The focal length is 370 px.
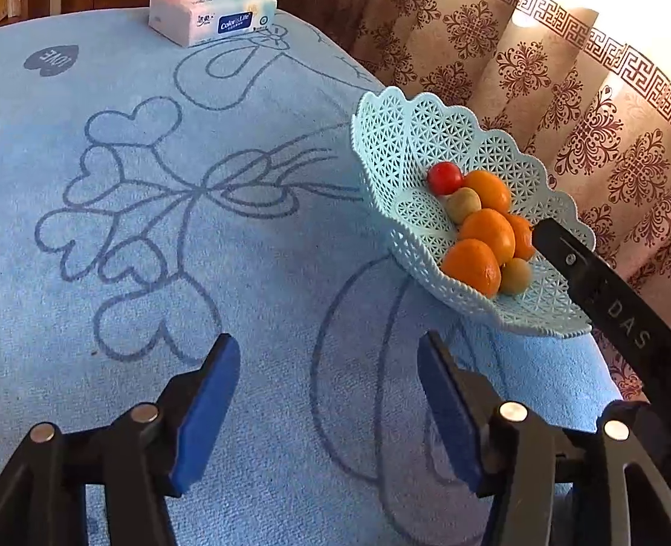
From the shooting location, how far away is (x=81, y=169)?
188mm

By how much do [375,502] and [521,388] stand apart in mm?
114

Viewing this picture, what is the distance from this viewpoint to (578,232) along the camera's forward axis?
258 mm

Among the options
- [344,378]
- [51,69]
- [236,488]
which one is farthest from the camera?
[51,69]

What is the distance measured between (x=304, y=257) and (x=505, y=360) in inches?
5.40

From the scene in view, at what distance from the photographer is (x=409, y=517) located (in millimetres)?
141

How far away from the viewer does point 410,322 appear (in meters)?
0.206

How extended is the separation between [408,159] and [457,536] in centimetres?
25.9

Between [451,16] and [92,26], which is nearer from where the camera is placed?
[92,26]

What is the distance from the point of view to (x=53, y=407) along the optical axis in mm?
118

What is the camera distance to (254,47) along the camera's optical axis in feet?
1.128

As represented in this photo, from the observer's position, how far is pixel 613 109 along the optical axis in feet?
1.140

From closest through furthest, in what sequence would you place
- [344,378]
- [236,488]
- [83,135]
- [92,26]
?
[236,488]
[344,378]
[83,135]
[92,26]

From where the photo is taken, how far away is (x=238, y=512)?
0.124 m

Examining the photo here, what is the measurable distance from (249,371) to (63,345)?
9.0 cm

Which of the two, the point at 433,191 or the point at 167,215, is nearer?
the point at 167,215

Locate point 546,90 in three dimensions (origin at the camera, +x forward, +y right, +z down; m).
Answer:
(0.554, 0.401, -0.332)

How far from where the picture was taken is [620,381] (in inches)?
14.66

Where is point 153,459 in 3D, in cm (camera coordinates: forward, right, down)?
(6.3, -3.7, 3.9)

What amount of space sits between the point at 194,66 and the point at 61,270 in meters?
0.235

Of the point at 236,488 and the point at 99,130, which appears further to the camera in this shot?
the point at 99,130

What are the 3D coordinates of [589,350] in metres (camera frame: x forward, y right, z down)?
(0.235, 0.196, 0.064)

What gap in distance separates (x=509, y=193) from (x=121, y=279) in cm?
27.6
